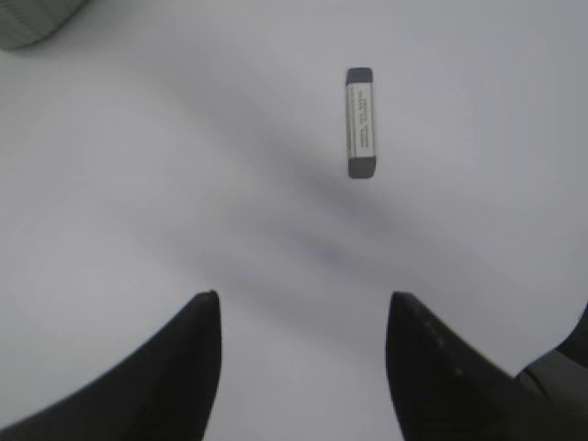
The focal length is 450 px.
the eraser_width (m): 0.016
depth to the eraser (m): 0.272
distance from camera to the basket (m): 0.228
the eraser measured length (m): 0.068
